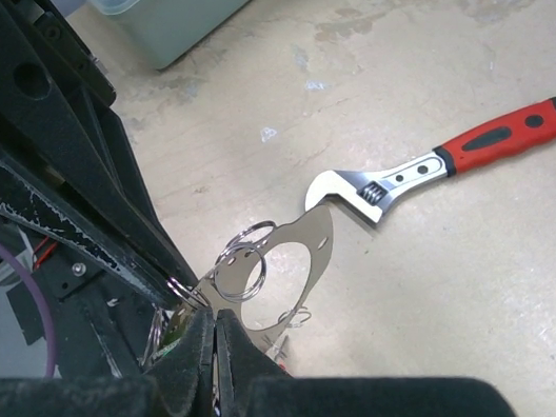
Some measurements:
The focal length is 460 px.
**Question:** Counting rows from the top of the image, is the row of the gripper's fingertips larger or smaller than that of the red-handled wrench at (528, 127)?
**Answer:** Larger.

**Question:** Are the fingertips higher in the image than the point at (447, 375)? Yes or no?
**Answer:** Yes.

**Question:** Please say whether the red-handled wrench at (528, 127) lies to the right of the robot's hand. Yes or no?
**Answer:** Yes.

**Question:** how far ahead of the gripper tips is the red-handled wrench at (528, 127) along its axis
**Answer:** Approximately 0.235 metres.

